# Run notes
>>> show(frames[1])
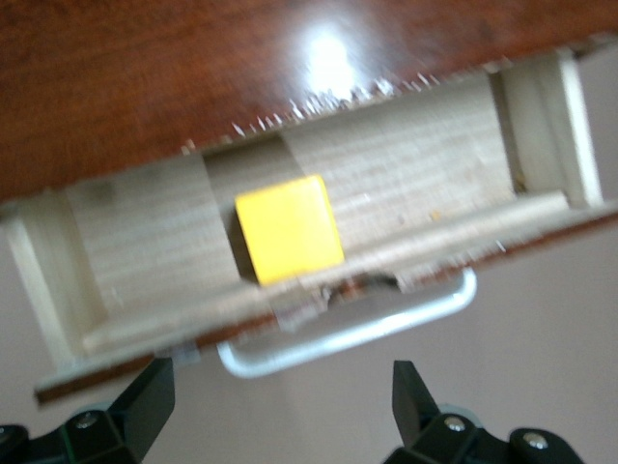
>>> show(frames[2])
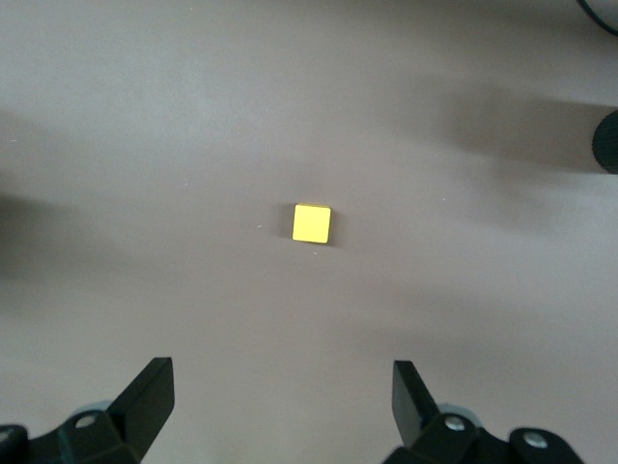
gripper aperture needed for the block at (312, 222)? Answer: 5.2 centimetres.
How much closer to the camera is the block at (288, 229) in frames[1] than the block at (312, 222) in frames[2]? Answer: 32.6 centimetres.
